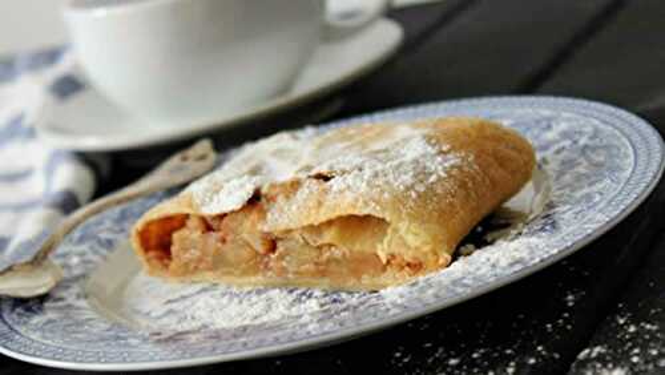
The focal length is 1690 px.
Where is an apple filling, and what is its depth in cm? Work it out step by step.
Pixel: (273, 250)
Opposite edges: (142, 242), (419, 263)
Span in pixels = sqrt((419 - 142)**2 + (263 - 242)**2) = 278 px
Physical span ~ 8.2 cm
Depth = focal length * physical span / span in pixels = 1690 * 8.2 / 278 = 49.8 cm
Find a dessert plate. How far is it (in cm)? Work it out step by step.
Pixel: (131, 130)
Opposite edges: (43, 138), (397, 48)
Span in pixels = sqrt((397 - 43)**2 + (138 - 48)**2) = 365 px
Physical span ~ 15.0 cm
Depth = focal length * physical span / span in pixels = 1690 * 15.0 / 365 = 69.5 cm
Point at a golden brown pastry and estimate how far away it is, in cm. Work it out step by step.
Pixel: (335, 206)
Opposite edges: (136, 246), (531, 162)
Span in pixels = sqrt((531 - 136)**2 + (246 - 162)**2) = 404 px
Physical span ~ 11.6 cm
Depth = focal length * physical span / span in pixels = 1690 * 11.6 / 404 = 48.5 cm
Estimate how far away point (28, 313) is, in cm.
48.9
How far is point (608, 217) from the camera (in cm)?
43.3
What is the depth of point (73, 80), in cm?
77.4
